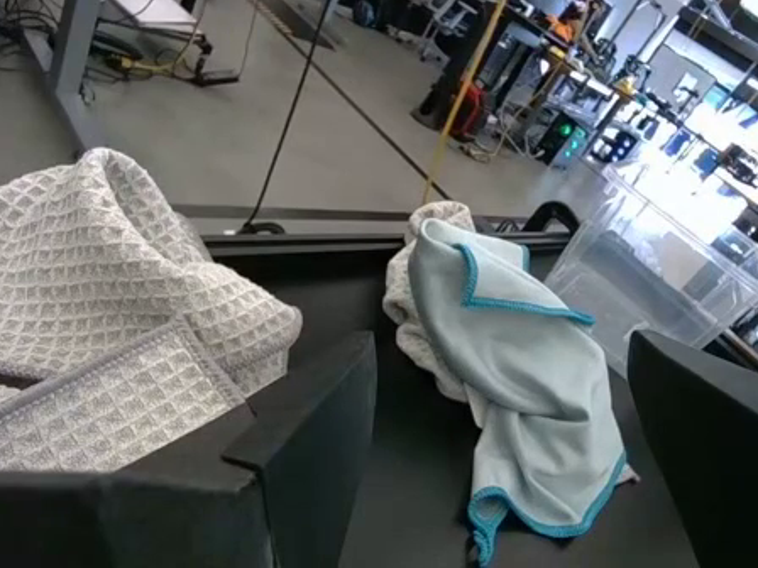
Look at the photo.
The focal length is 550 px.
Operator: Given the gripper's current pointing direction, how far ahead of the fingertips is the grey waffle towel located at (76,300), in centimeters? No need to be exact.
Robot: 11
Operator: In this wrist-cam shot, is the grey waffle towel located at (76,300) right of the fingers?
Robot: No.
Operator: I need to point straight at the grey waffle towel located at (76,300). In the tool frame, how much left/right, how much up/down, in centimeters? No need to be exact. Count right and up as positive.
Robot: (-16, -3)
